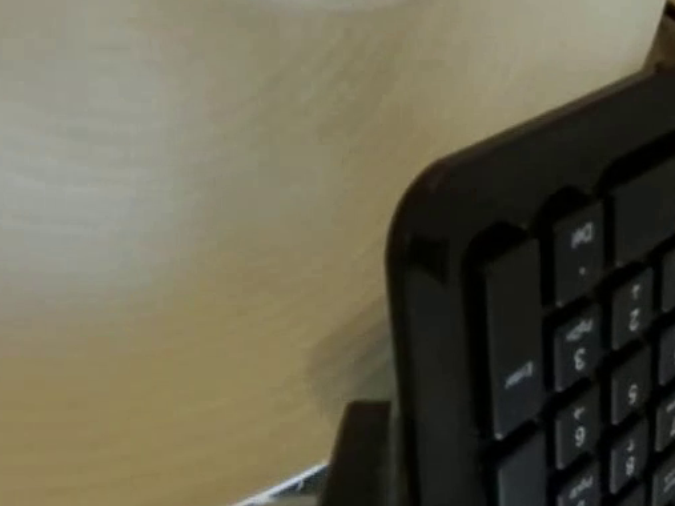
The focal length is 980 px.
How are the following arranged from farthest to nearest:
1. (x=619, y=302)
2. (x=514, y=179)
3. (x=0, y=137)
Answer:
1. (x=619, y=302)
2. (x=514, y=179)
3. (x=0, y=137)

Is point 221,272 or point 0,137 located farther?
point 221,272

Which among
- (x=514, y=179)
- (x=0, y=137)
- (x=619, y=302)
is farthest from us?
(x=619, y=302)

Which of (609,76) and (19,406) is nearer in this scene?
(19,406)

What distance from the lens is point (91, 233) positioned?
15.4 cm

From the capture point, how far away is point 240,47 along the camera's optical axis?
163 millimetres

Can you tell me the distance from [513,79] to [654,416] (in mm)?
87

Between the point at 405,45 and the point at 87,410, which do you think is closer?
the point at 87,410

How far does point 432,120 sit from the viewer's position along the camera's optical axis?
187mm

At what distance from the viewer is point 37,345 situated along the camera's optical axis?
0.148 metres

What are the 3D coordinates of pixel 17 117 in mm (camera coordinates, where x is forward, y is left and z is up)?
(144, 43, 18)

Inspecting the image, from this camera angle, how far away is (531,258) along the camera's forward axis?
0.166 meters

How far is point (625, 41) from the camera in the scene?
0.195 meters

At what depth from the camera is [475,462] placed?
178 mm

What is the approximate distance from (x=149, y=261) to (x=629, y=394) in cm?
10.7

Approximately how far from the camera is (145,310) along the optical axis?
0.159 metres

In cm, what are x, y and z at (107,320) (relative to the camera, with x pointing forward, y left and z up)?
(15.5, 3.5, -1.1)

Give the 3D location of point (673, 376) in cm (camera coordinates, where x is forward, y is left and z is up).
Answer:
(22.2, -8.0, -2.9)

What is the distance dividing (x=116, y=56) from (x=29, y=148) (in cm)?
1.8

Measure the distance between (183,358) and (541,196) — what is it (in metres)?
0.066

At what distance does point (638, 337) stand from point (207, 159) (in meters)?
0.103

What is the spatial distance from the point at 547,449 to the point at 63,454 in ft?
0.309

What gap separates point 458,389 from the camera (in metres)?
0.168
